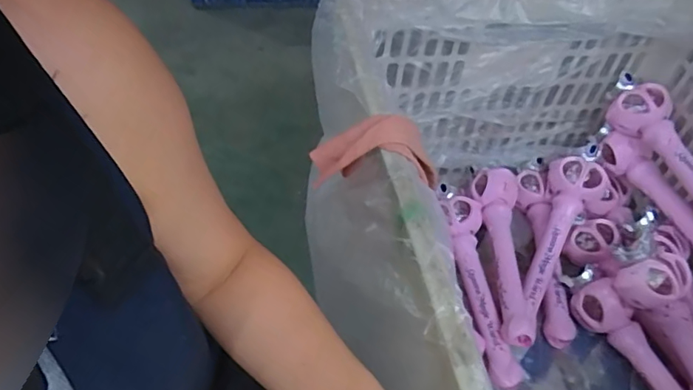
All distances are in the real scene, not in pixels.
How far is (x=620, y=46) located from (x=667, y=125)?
15.5 centimetres

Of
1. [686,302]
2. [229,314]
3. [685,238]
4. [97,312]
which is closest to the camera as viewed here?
[97,312]

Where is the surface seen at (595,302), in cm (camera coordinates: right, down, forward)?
(39.9, 17.3, 82.7)

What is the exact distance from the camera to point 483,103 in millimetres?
908

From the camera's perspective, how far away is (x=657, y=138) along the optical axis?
0.873 metres

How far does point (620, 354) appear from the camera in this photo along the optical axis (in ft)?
2.645

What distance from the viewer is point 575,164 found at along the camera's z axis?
90.0 centimetres

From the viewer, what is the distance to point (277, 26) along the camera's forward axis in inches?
75.42

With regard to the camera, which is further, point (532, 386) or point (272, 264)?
point (532, 386)

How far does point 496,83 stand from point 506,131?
0.137 metres

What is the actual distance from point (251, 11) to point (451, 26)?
134.4 centimetres

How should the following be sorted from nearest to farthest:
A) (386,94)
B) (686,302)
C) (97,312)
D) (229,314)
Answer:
(97,312)
(229,314)
(386,94)
(686,302)

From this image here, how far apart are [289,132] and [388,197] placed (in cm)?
106.7

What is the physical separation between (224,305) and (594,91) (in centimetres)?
82.2

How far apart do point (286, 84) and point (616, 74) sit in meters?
1.031

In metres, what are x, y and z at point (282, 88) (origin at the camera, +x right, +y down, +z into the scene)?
(-0.207, -0.345, 1.667)

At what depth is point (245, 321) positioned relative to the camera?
1.239 ft

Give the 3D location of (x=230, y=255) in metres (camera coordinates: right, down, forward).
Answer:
(-0.087, 0.046, 0.386)

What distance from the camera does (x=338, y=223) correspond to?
1.885ft

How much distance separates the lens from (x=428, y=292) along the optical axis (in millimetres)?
425

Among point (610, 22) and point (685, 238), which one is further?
point (685, 238)

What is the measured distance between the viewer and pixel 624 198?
966mm
